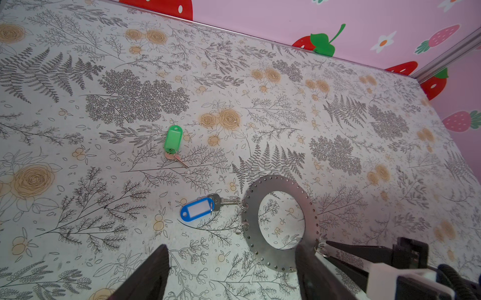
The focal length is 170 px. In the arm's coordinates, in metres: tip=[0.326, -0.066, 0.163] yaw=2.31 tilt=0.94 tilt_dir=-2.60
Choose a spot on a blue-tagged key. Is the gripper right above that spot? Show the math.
Blue-tagged key: at (197, 213)
Where the gripper would land: (202, 248)
Offset right in the image: about -0.011 m
Offset up in the image: about 0.043 m
Image right, in the arm's axes = (cos(yaw), sin(yaw)) = (cos(2.31), sin(2.31)) = (-0.674, 0.739)
Image up, in the arm's axes = (-sin(yaw), cos(yaw)) = (-0.739, -0.674)
Move = offset right * image right + offset up * image up = -0.011 * (-0.674, 0.739) + 0.043 * (-0.739, -0.674) = (-0.024, -0.037) m
New position = tip + move = (0.326, -0.066) + (-0.024, -0.037) = (0.302, -0.103) m
Distance to move = sqrt((-0.024)^2 + (-0.037)^2) = 0.044 m
Lined up (within 0.02 m)? 0.044 >= 0.02, so no
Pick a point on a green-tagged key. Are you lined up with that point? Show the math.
Green-tagged key: at (172, 140)
Where the gripper would land: (202, 248)
Offset right in the image: about -0.058 m
Offset up in the image: about 0.147 m
Image right, in the arm's axes = (cos(yaw), sin(yaw)) = (cos(2.31), sin(2.31)) = (-0.674, 0.739)
Image up, in the arm's axes = (-sin(yaw), cos(yaw)) = (-0.739, -0.674)
Move = offset right * image right + offset up * image up = -0.058 * (-0.674, 0.739) + 0.147 * (-0.739, -0.674) = (-0.070, -0.142) m
New position = tip + move = (0.326, -0.066) + (-0.070, -0.142) = (0.256, -0.208) m
Distance to move = sqrt((-0.070)^2 + (-0.142)^2) = 0.158 m
Lined up (within 0.02 m)? 0.158 >= 0.02, so no
